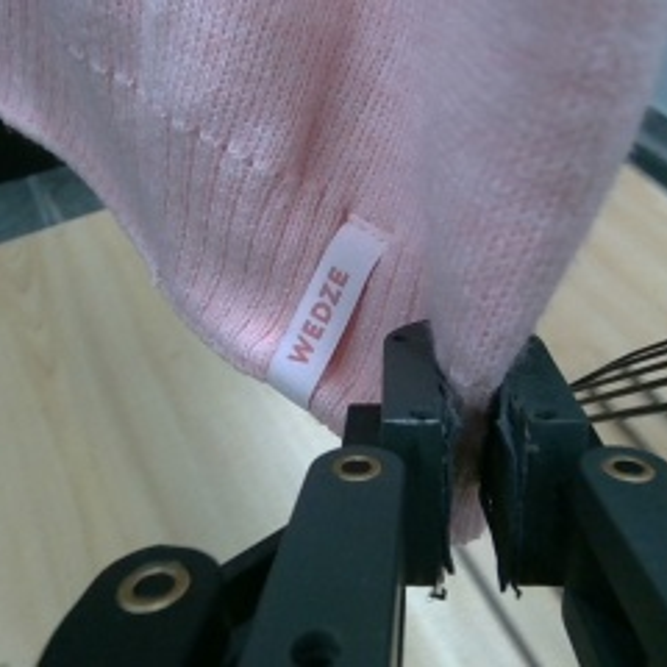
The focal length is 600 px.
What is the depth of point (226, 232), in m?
0.135
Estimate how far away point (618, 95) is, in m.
0.066
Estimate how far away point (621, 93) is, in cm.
6.6
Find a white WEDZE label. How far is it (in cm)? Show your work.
Position in the image: (326, 312)
Endpoints: (304, 298), (349, 321)
Size in the image = sqrt((349 - 304)^2 + (321 - 298)^2) = 51 px
Actual size ≈ 1.2 cm
Depth = focal length * actual size / size in the image = 600 * 1.2 / 51 = 14.1 cm
